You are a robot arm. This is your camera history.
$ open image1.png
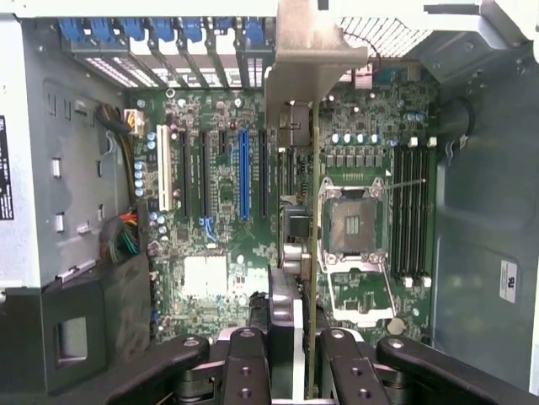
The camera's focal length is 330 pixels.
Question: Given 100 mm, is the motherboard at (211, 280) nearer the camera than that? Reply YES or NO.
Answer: NO.

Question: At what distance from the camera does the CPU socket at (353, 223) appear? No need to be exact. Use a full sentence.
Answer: The z-distance from the camera to the CPU socket at (353, 223) is 355 mm.

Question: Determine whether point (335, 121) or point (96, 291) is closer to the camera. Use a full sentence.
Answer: Of point (335, 121) and point (96, 291), the camera is closer to point (96, 291).

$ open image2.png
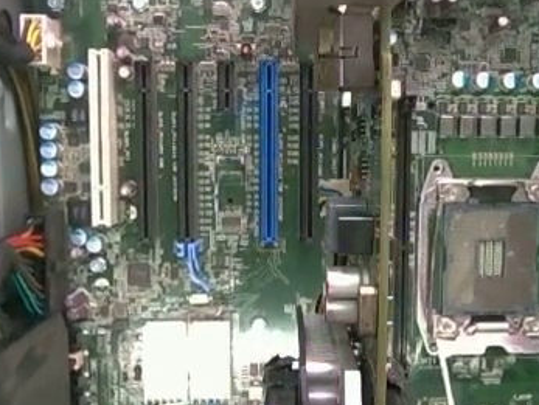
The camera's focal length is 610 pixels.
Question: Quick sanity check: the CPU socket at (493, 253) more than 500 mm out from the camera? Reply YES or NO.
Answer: NO.

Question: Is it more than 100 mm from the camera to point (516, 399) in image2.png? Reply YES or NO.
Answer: YES.

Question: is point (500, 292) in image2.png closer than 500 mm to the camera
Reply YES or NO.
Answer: YES.

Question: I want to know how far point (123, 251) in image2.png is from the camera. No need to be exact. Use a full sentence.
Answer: The depth of point (123, 251) in image2.png is 315 mm.

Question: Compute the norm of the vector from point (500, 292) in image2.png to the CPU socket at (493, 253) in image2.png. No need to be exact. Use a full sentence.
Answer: The distance from point (500, 292) in image2.png to the CPU socket at (493, 253) in image2.png is 21 mm.

